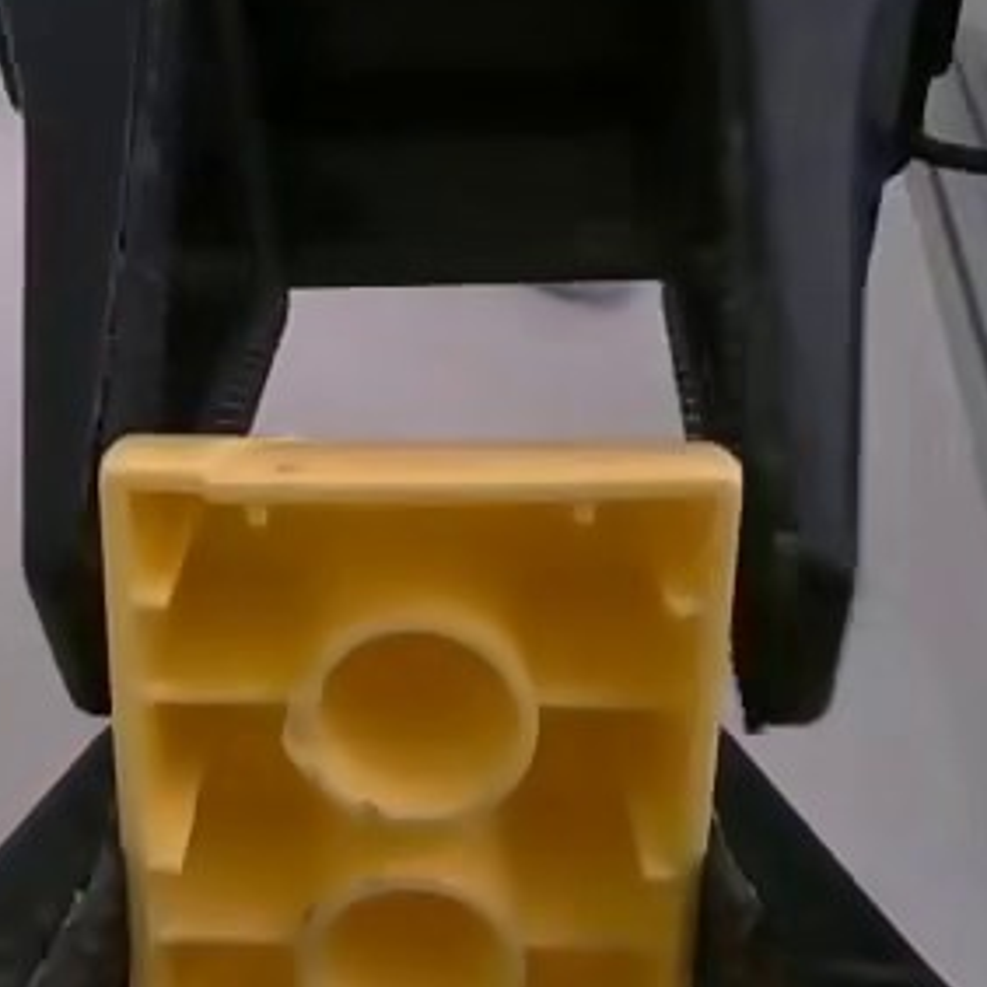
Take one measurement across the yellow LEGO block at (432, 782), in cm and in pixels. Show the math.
Real size ≈ 3.2 cm
Edges: (117, 782), (712, 782)
Apparent size = 712 - 117 = 595 px
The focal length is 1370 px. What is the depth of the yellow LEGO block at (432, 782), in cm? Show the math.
Distance = focal length * real size / apparent size = 1370 * 3.2 / 595 = 7.4 cm
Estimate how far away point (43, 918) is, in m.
0.065
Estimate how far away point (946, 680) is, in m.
0.431
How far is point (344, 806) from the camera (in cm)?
7.1
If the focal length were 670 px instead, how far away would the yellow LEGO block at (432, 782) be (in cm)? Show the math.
Distance = focal length * real size / apparent size = 670 * 3.2 / 595 = 3.6 cm
